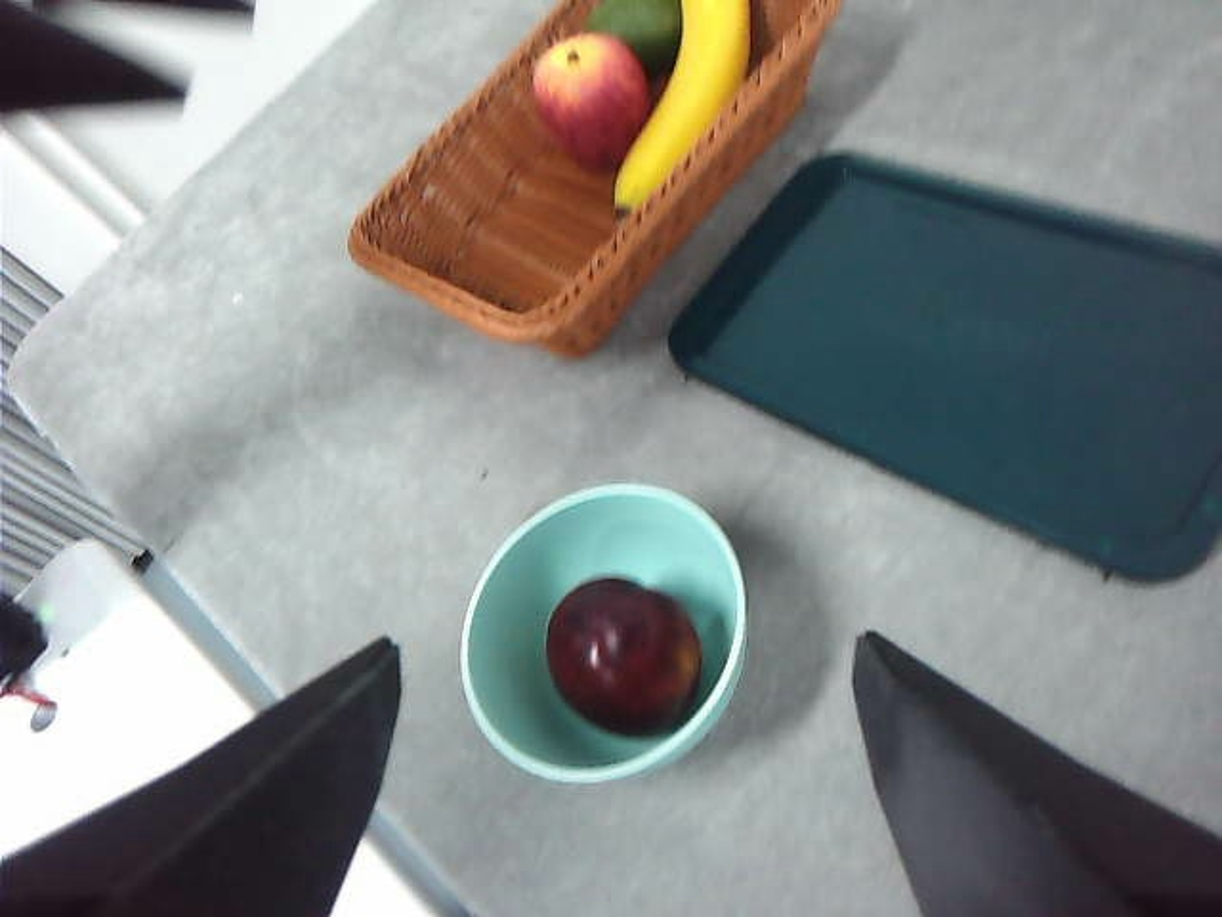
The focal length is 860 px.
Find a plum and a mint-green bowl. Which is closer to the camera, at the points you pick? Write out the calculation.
Plum: pixel (625, 656), depth ~ 31.9 cm
Mint-green bowl: pixel (512, 660), depth ~ 36.2 cm
Comparison: 31.9 < 36.2
Closer: plum
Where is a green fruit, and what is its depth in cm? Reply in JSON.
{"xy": [640, 29], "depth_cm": 52.7}
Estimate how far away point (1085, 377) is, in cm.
37.6
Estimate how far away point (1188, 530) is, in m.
0.328
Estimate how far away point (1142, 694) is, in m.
0.310
